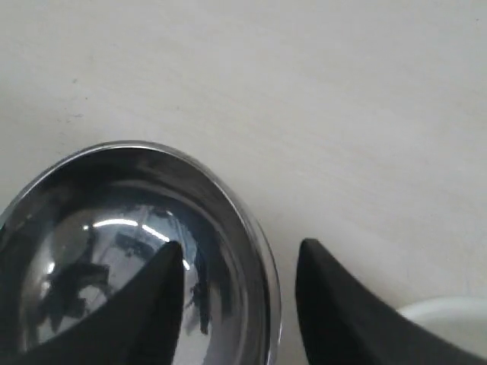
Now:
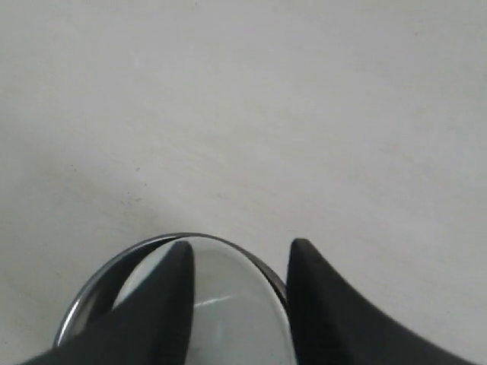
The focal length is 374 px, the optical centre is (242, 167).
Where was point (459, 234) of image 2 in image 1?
[443, 137]
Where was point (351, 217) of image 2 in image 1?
[329, 125]
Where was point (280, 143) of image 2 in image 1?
[247, 46]
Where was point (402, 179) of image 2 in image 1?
[383, 82]
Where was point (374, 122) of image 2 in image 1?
[352, 21]
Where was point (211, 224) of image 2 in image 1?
[171, 141]
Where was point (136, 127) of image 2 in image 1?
[69, 31]
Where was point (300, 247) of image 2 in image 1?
on the gripper
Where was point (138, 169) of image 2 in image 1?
[75, 81]
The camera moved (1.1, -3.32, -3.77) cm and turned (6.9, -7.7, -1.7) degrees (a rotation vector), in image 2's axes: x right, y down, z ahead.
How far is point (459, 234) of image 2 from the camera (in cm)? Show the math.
In image 1: (443, 137)
Lens distortion: small
Corrected for the turn = (443, 137) rotated by (-6.9, 7.7, 1.7) degrees = (513, 189)
Shift in x = 513 - 459 = 54 px
Pixels from centre = 513 - 242 = 271 px
Depth = (focal length * move right - pixels from centre * move ahead) / shift = (374 * 1.1 - 271 * (-3.77)) / 54 = (411.4 - (-1021.67)) / 54 = 1433.07 / 54 = 26.5 cm
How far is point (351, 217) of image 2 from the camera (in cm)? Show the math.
In image 1: (329, 125)
Lens distortion: small
Corrected for the turn = (329, 125) rotated by (-6.9, 7.7, 1.7) degrees = (384, 173)
Shift in y = 173 - 217 = -44 px
Pixels from centre = 173 - 167 = 6 px
Depth = (focal length * move down - pixels from centre * move ahead) / shift = (374 * (-3.32) - 6 * (-3.77)) / (-44) = (-1241.68 - (-22.62)) / (-44) = -1219.06 / (-44) = 27.7 cm
